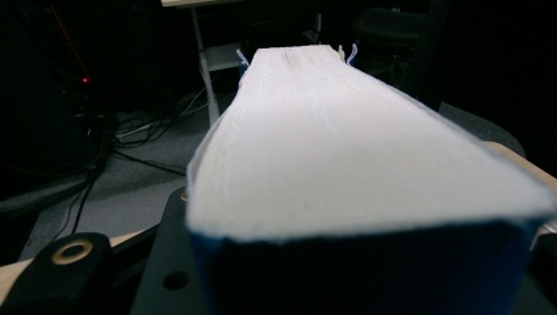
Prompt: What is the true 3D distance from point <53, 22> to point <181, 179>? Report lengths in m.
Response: approximately 1.03 metres

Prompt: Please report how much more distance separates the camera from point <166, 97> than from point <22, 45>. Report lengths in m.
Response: approximately 0.52 metres

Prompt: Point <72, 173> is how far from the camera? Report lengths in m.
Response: approximately 1.37 metres

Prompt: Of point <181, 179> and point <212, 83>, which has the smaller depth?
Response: point <181, 179>

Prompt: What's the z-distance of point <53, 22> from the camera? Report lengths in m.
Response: approximately 1.43 metres

